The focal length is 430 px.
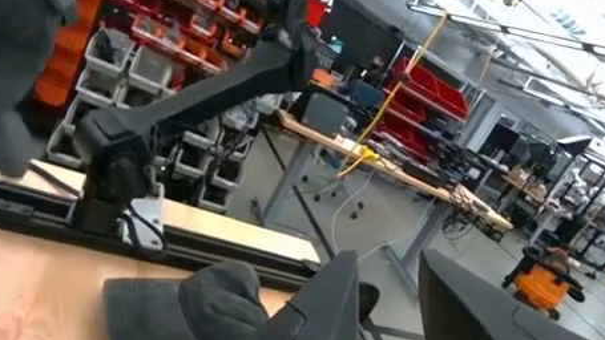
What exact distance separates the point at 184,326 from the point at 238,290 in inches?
3.28

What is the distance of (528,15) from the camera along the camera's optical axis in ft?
15.567

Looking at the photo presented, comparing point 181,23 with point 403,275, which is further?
point 403,275

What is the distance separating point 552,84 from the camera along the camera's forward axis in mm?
4983

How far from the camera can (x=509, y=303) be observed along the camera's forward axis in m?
0.070

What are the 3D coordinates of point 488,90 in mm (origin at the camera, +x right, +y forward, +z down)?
(2287, 5131, -971)

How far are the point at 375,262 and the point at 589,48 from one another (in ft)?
11.608

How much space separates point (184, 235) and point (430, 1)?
5.053 m

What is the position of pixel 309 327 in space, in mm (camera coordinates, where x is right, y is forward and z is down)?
(1, 65, 24)

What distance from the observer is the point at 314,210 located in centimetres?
342.4

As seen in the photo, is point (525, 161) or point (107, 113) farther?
point (525, 161)

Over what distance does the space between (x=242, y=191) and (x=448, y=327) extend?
2.988 m

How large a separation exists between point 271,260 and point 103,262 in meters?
0.245

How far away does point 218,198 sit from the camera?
241.5cm

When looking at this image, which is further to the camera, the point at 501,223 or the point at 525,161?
the point at 525,161

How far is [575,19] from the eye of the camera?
14.832 ft

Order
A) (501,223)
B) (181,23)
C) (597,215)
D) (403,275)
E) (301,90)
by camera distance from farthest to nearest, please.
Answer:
(597,215)
(403,275)
(501,223)
(181,23)
(301,90)

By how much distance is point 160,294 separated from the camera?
1.543 ft

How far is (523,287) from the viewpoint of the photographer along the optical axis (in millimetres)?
3775

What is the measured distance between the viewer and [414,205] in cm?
498.9

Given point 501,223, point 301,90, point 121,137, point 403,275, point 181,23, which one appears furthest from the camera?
point 403,275

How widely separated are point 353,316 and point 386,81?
4956 millimetres

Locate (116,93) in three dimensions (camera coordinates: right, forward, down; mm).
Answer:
(-879, 2159, -360)
